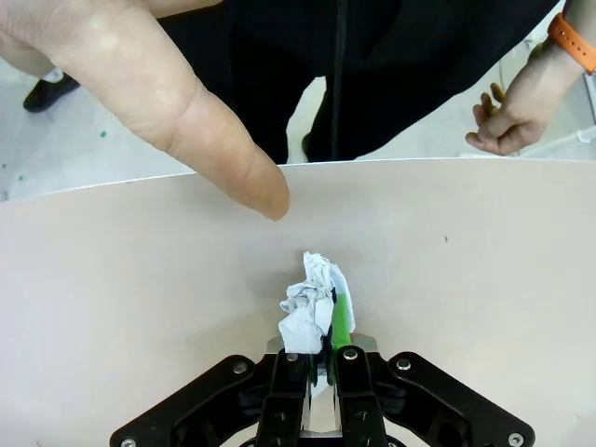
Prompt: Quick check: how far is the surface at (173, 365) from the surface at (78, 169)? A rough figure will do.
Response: about 47 inches

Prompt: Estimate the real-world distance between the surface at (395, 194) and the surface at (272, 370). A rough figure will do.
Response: about 5 inches

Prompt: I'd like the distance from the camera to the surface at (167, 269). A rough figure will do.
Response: about 7 inches

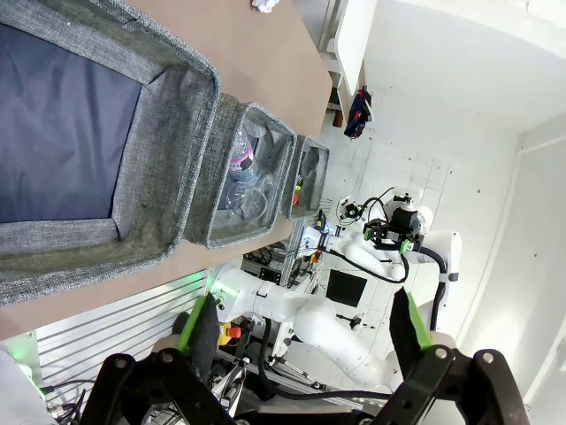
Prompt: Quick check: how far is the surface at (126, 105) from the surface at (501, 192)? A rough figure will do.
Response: about 169 inches

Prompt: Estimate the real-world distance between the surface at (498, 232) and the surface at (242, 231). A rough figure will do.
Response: about 154 inches

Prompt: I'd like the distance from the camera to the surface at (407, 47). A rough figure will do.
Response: about 97 inches

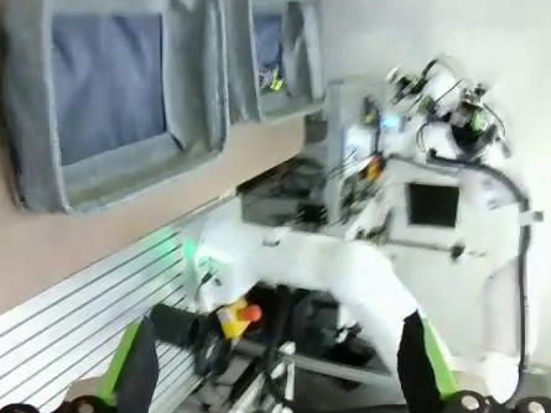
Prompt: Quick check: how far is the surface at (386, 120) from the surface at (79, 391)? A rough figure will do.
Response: about 89 inches

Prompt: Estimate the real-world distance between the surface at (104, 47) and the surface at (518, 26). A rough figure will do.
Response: about 144 inches

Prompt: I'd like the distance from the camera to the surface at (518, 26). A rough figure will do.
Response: about 122 inches

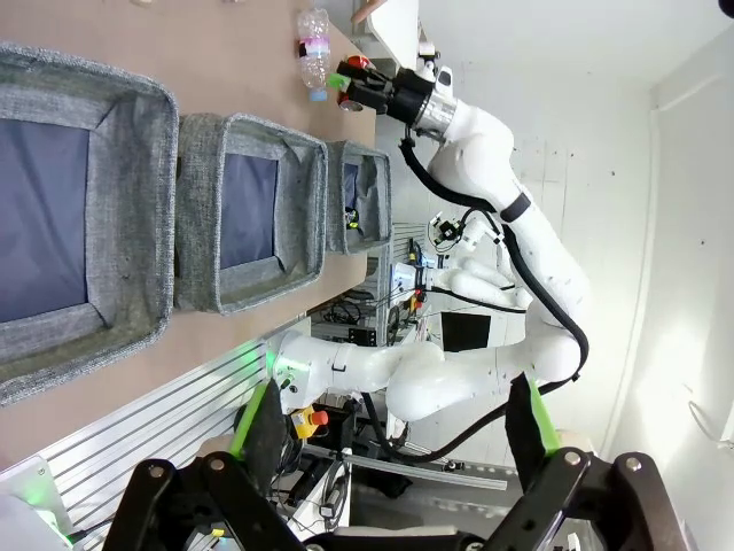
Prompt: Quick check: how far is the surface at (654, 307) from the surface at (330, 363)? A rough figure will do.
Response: about 133 inches

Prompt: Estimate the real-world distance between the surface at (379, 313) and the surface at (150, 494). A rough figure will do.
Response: about 78 inches

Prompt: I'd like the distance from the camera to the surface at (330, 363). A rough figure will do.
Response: about 38 inches

